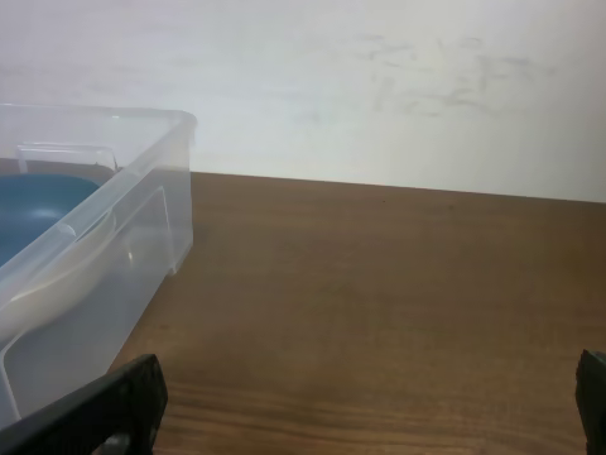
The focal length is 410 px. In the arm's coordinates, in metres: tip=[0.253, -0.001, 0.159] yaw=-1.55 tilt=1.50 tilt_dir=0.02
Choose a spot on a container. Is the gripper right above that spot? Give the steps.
Container: pixel (52, 311)
Spot straight below the gripper: below the picture
Gap right in the picture ≈ -0.164 m
Gap up in the picture ≈ 0.103 m
Picture right, in the arm's axes = (cos(yaw), sin(yaw)) = (cos(-1.55), sin(-1.55)) = (0.021, -1.000)
Picture up, in the arm's axes = (-sin(yaw), cos(yaw)) = (1.000, 0.021)
Move = gap right × picture right + gap up × picture up = -0.164 × (0.021, -1.000) + 0.103 × (1.000, 0.021) = (0.100, 0.166) m
Target = tip + move = (0.253, -0.001) + (0.100, 0.166) = (0.353, 0.165) m
Distance to move = √(0.100² + 0.166²) = 0.194 m
Lined up (within 0.02 m)? 0.194 ≥ 0.02, so no
